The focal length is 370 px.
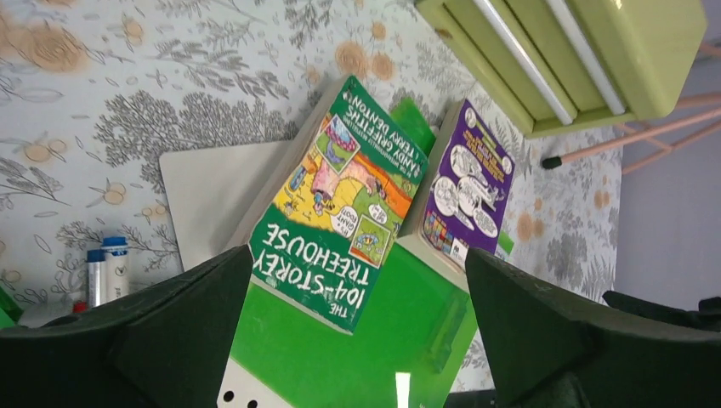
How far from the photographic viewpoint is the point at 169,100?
0.271m

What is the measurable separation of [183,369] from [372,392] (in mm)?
291

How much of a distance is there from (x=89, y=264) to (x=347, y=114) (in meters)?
0.222

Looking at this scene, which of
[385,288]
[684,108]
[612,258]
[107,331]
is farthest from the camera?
[612,258]

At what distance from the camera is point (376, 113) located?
35.0 cm

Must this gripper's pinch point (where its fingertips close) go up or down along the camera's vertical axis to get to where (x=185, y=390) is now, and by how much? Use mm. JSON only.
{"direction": "down", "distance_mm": 29}

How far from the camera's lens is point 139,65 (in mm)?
260

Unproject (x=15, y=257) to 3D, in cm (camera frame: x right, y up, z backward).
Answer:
(-21.0, -3.0, -21.9)

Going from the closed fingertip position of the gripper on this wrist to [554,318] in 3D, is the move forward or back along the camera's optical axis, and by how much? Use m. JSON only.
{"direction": "back", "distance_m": 0.069}

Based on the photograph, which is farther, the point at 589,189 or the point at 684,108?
the point at 589,189

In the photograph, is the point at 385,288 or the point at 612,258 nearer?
the point at 385,288

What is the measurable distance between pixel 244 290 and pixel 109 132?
7.38 inches

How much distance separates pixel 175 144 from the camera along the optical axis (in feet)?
0.898

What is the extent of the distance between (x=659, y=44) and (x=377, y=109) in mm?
311

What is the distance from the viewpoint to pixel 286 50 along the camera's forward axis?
329mm

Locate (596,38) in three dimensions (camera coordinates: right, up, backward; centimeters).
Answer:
(24.3, 17.6, -37.5)

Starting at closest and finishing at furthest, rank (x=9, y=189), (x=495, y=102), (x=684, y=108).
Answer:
(x=9, y=189) → (x=495, y=102) → (x=684, y=108)

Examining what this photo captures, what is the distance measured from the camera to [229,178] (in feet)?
0.970

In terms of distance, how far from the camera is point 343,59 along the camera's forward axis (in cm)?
36.6

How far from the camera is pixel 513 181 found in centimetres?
54.2

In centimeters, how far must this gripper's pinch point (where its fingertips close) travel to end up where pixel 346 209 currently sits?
17.3

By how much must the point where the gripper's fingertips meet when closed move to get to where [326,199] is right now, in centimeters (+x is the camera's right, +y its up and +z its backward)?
(-2.8, 2.6, -16.1)

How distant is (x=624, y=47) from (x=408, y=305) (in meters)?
0.346

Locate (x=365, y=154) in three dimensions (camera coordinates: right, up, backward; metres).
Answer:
(0.003, 0.050, -0.340)

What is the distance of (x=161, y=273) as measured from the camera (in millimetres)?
266

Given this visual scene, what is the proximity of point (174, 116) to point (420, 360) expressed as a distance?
323 mm

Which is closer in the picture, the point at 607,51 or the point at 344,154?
the point at 344,154
